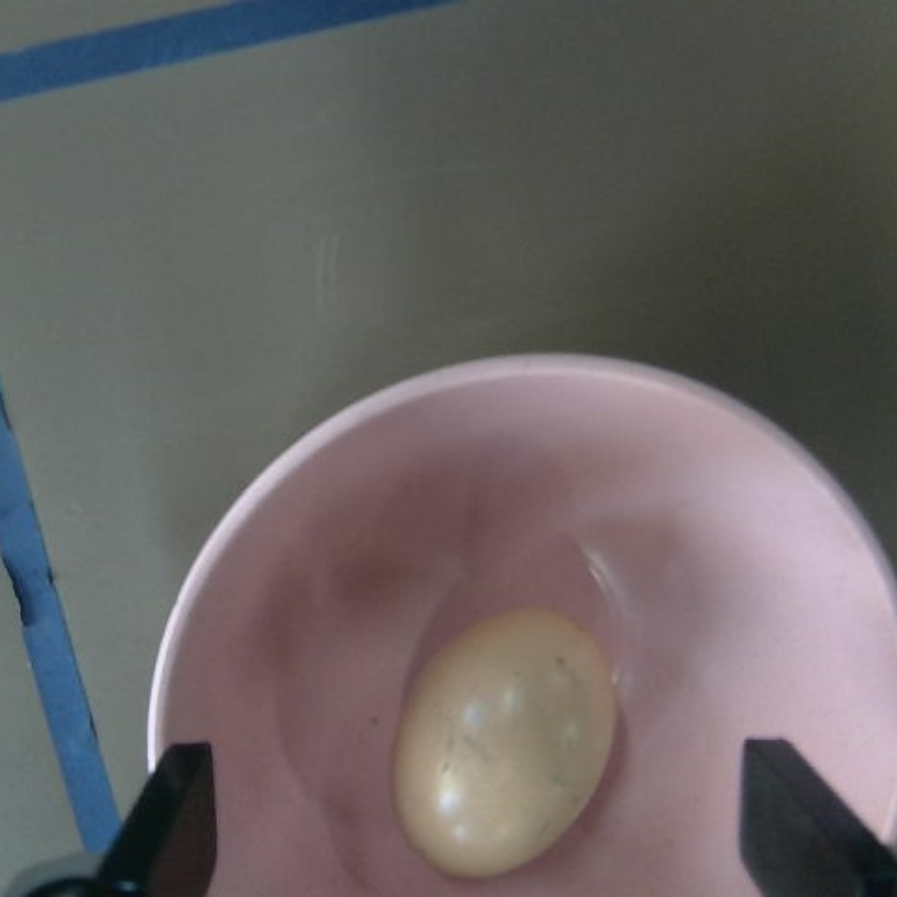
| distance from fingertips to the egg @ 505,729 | 0.7 inches |
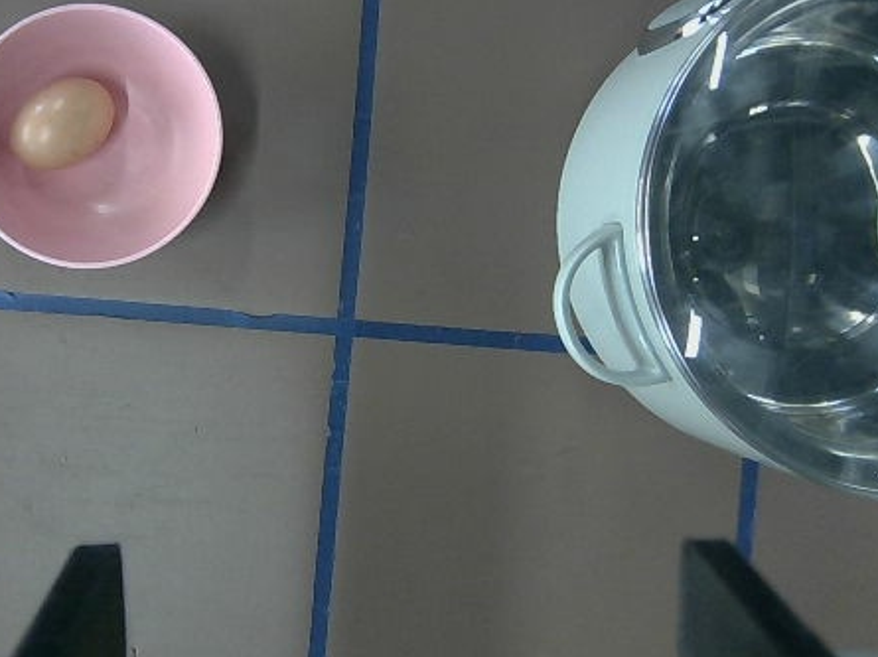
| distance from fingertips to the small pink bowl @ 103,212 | 14.9 inches |
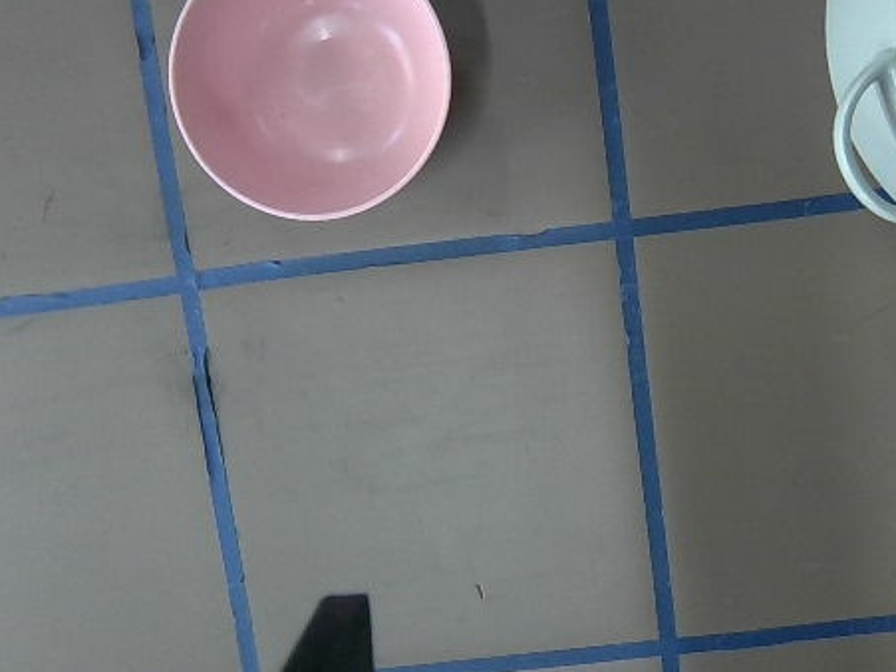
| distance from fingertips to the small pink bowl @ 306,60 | 15.5 inches |
